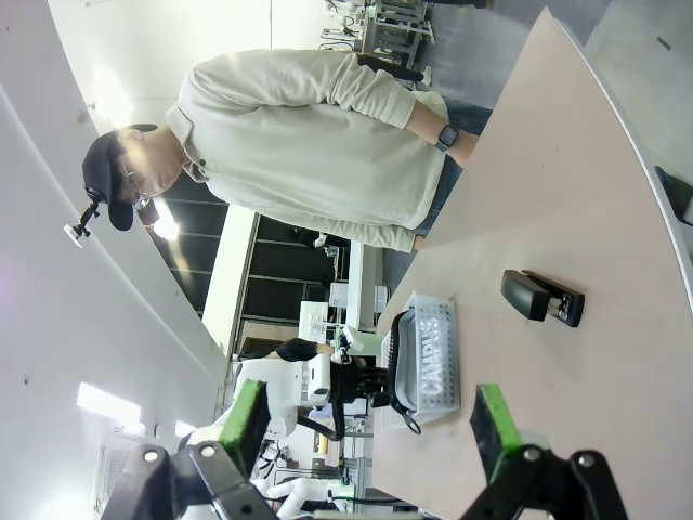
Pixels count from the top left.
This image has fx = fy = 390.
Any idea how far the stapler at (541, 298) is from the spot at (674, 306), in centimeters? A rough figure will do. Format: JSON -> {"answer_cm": 13}
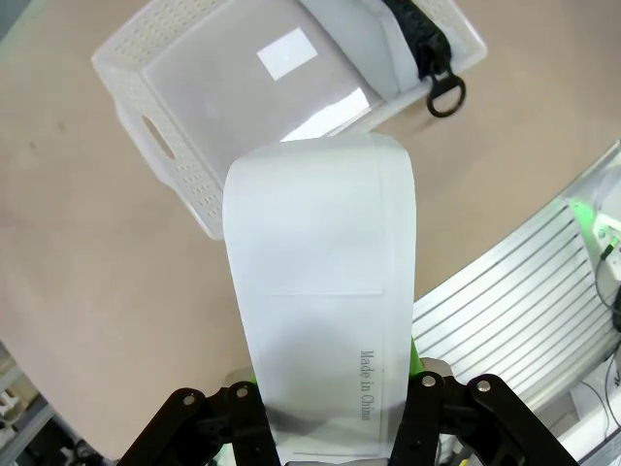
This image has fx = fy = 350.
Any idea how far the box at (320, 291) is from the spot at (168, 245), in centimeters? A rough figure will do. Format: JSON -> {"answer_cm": 33}
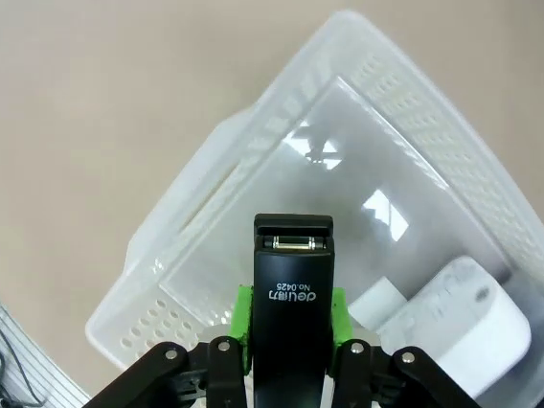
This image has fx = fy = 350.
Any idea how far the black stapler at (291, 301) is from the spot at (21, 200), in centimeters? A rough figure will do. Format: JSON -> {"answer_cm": 27}
